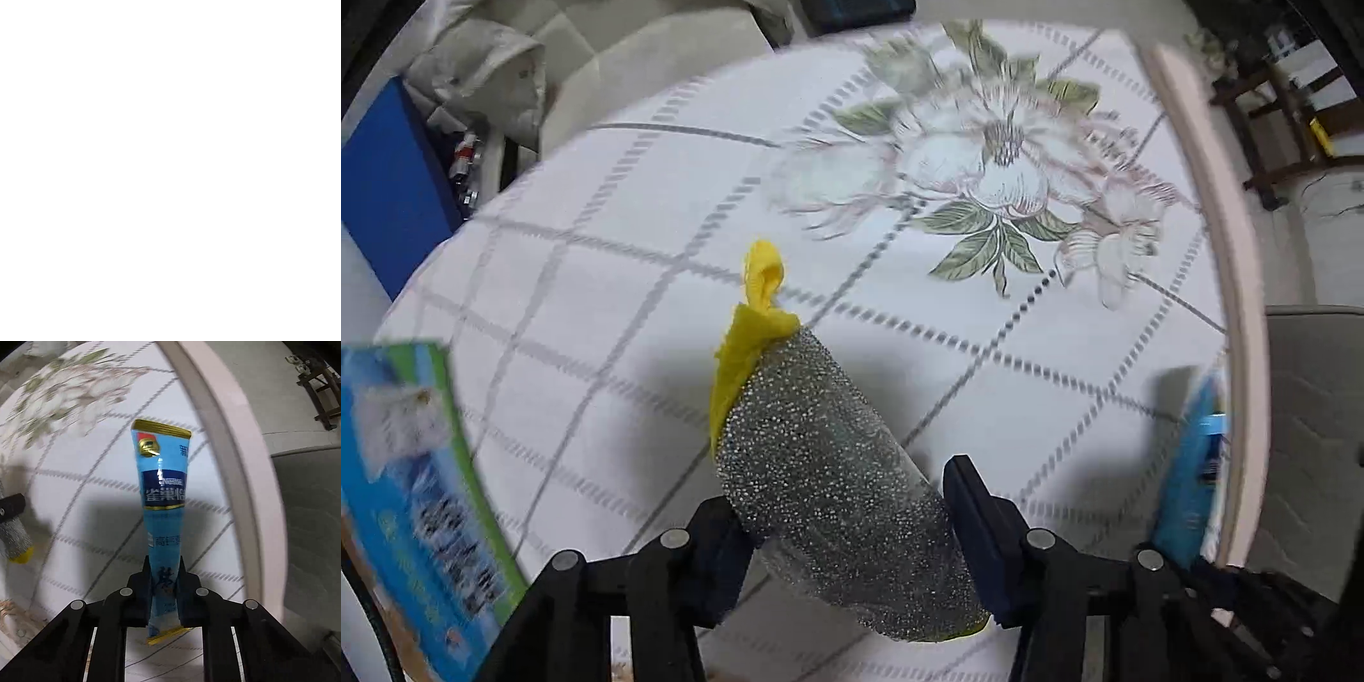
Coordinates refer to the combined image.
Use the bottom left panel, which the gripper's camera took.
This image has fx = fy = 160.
Query: quick check: the long blue Nestle sachet located at (164,487) or pixel (258,494) closer to cam?
Result: the long blue Nestle sachet located at (164,487)
Query: Of the two, pixel (272,546) and pixel (163,552), which one is farther back?
Result: pixel (272,546)
Query: Can you tell how far pixel (246,509) is from the camera?
Result: 144 millimeters
Query: distance camera pixel (116,522)
Result: 141 millimeters
Query: Pixel (79,554) is how far from the camera?
Result: 144 millimeters
Query: what is distance of pixel (212,397) to the camera
Result: 128 millimeters
